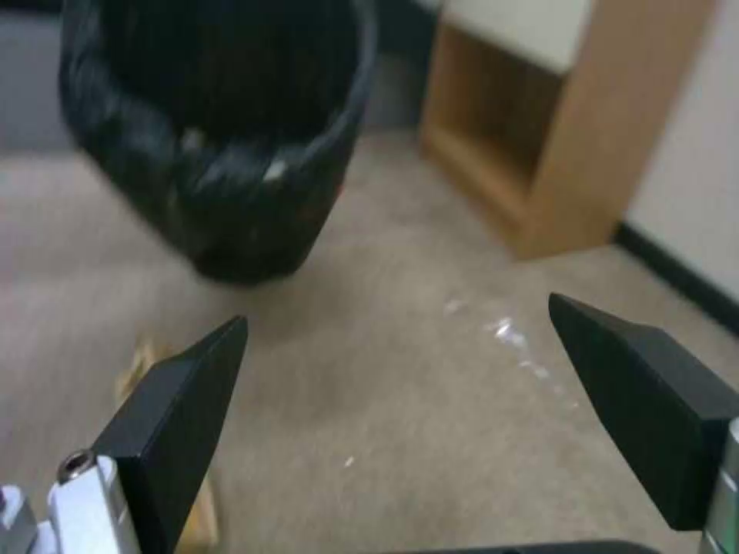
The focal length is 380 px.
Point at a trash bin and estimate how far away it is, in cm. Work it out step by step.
Pixel: (216, 170)
Edge pixels: (76, 141), (355, 141)
Size in pixels = 355 − 76 = 279 px
Real size ≈ 21.1 cm
Distance from the camera = focal length × real size ÷ size in pixels = 380 × 21.1 ÷ 279 = 28.7 cm
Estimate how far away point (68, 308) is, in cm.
46.3
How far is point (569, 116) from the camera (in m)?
0.65
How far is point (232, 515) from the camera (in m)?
0.35
